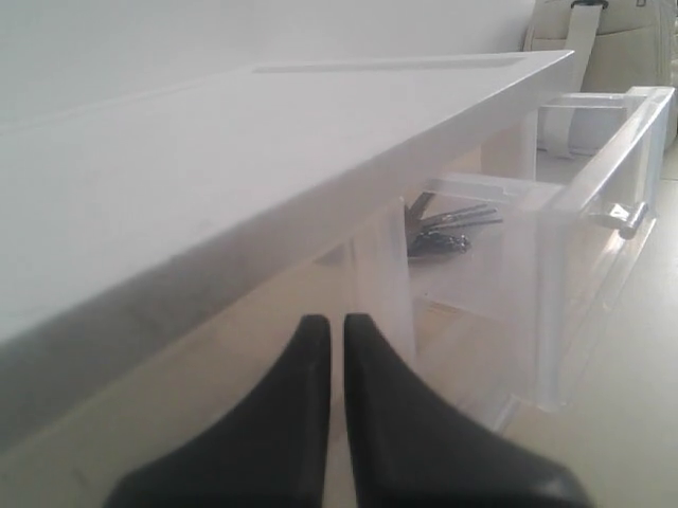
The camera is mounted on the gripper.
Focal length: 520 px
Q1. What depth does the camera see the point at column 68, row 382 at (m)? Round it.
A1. About 0.08 m.

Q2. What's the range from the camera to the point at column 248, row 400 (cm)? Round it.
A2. It's about 8 cm away.

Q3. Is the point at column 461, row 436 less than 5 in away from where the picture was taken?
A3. yep

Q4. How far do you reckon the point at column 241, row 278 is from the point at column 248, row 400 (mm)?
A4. I get 37 mm.

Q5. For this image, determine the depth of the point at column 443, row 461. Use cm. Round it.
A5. The point at column 443, row 461 sits about 6 cm away.

